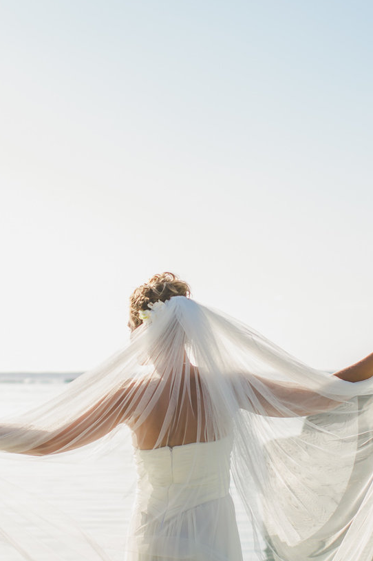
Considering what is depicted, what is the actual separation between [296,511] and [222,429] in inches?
26.0

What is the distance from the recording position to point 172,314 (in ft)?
13.4

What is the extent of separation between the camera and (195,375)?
4.01 m

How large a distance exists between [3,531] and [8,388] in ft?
198

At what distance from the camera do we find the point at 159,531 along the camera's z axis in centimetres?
390

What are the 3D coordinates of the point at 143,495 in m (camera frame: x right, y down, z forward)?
(-0.19, 0.96, 3.98)

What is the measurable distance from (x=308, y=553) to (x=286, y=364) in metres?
0.96

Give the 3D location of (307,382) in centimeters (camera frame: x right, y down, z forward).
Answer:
(57, 48, 426)

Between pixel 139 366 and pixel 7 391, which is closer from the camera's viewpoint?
pixel 139 366

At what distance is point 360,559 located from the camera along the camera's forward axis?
4.31 meters

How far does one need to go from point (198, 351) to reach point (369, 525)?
128 centimetres

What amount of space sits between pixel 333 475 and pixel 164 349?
1143 millimetres

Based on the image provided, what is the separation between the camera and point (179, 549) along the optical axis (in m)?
3.86

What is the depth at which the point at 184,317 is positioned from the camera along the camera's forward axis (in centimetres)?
405

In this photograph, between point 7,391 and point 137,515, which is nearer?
point 137,515

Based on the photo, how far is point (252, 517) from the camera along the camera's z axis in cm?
418

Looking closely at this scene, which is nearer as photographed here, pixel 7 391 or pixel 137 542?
pixel 137 542

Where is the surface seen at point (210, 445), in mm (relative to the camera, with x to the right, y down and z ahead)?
(108, 726, 3935)

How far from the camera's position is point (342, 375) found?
436 cm

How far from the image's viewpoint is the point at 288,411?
4.20 metres

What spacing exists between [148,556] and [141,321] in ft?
3.56
